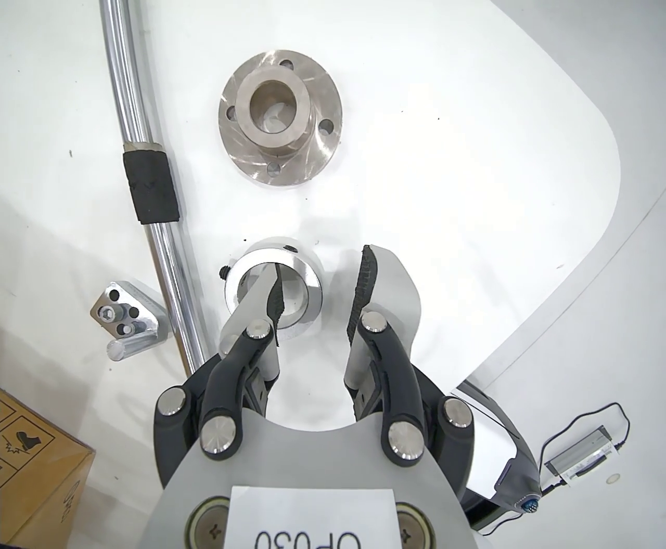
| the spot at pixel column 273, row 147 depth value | 0.098 metres |
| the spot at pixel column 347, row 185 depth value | 0.123 metres |
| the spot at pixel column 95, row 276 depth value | 0.141 metres |
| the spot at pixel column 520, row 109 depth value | 0.110 metres |
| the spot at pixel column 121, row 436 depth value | 0.170 metres |
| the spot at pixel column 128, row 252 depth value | 0.137 metres |
